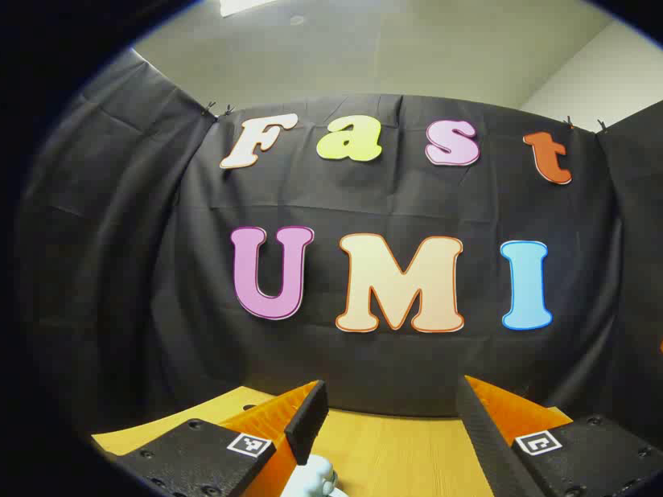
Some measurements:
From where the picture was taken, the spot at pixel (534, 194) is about 652 millimetres away.
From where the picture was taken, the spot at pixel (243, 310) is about 799 millimetres away.
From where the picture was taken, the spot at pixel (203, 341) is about 826 millimetres away.
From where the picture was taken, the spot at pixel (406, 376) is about 654 millimetres away.
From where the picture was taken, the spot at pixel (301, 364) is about 734 millimetres away.
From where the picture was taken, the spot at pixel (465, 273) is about 663 millimetres away.
